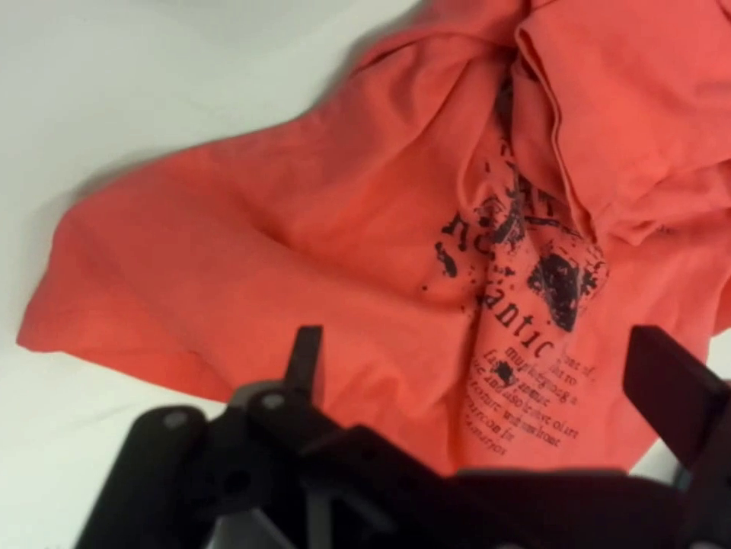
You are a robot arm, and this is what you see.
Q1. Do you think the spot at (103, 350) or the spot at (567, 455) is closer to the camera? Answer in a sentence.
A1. Weighing the spot at (103, 350) against the spot at (567, 455) for camera distance, the nearer is the spot at (103, 350).

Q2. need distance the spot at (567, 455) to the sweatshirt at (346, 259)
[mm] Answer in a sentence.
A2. The spot at (567, 455) and the sweatshirt at (346, 259) are 176 mm apart.

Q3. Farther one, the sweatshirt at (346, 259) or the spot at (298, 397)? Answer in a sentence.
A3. Out of the sweatshirt at (346, 259) and the spot at (298, 397), the one further from the camera is the sweatshirt at (346, 259).

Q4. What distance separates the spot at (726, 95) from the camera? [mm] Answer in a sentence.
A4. Seen from the camera, the spot at (726, 95) lies at a depth of 283 mm.

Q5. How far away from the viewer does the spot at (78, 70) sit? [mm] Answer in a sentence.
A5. As far as I can tell, the spot at (78, 70) is 231 mm from the camera.

